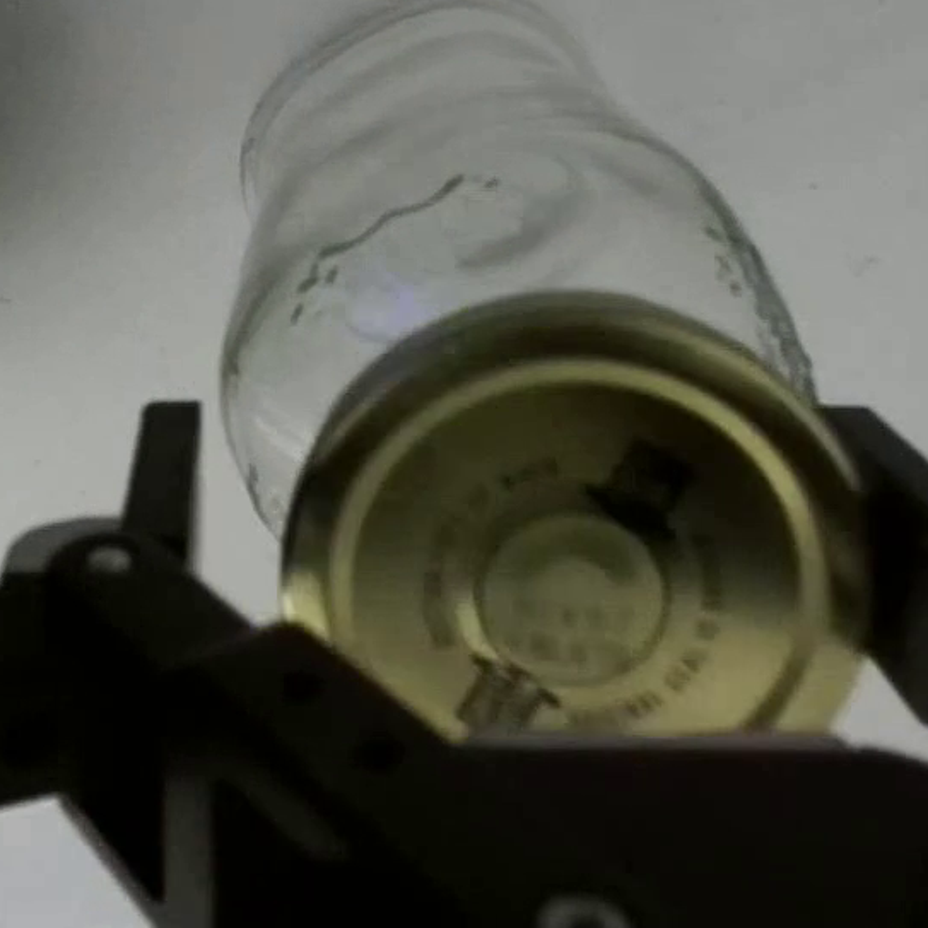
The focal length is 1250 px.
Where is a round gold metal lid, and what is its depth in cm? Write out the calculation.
Position in the image: (576, 523)
Edge pixels: (293, 514), (858, 514)
Size in the image = 858 - 293 = 565 px
Physical size ≈ 6.5 cm
Distance from the camera = focal length * physical size / size in the image = 1250 * 6.5 / 565 = 14.4 cm
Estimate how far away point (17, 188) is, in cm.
30.3
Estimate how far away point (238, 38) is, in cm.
28.7
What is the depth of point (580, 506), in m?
0.147
